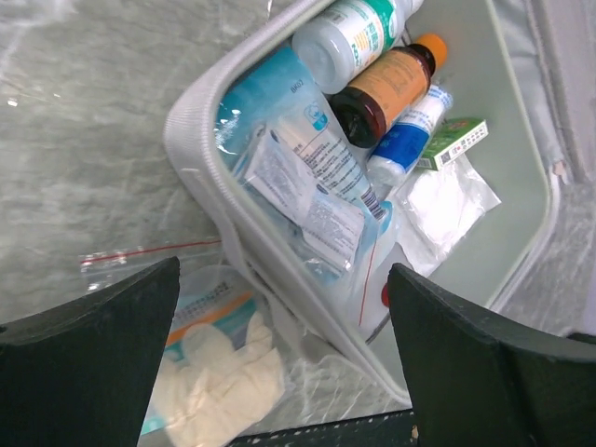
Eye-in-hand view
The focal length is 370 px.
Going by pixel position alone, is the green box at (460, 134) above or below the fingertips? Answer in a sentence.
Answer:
The green box at (460, 134) appears above the fingertips in the picture.
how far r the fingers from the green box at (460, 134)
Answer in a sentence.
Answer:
The gap is 21.3 centimetres.
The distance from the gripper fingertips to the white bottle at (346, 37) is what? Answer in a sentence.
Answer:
The gap is 14.9 centimetres.
